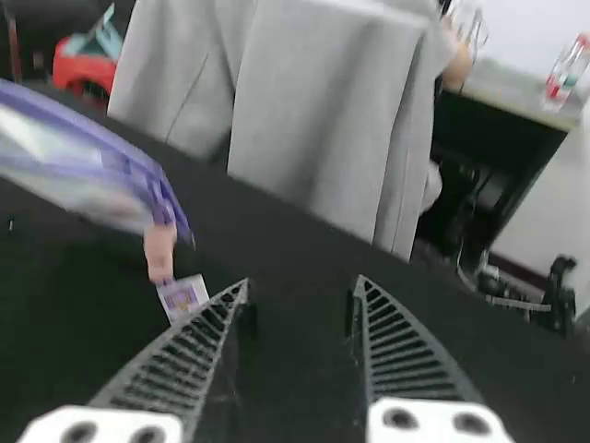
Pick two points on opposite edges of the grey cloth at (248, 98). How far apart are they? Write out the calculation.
Physical size ≈ 61.8 cm
Endpoints: (117, 72), (430, 135)
Size in the image = √((430 - 117)² + (135 - 72)²) = 319 px
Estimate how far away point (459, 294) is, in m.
0.435
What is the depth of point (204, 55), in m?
0.781
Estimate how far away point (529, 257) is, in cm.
164.0
